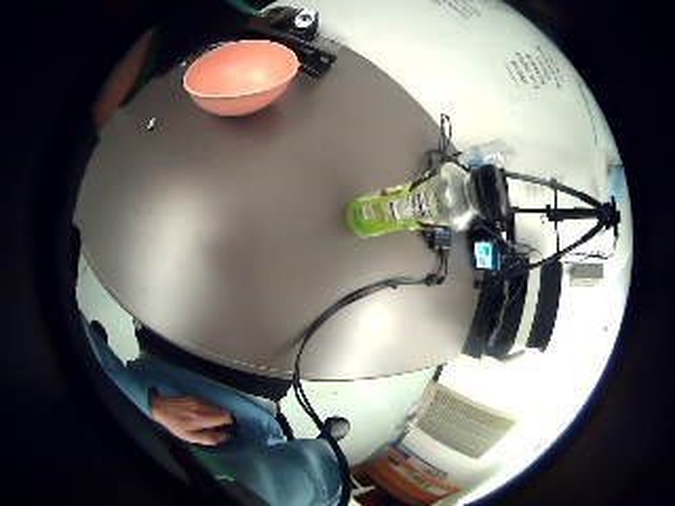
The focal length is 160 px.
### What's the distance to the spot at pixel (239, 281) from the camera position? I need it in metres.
0.176 m.

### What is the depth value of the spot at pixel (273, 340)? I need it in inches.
7.5 in.

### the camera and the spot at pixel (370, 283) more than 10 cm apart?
Yes.

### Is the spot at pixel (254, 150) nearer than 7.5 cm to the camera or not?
No.

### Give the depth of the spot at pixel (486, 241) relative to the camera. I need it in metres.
0.402 m.

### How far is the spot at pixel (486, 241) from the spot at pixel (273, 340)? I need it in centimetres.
61.8 cm.

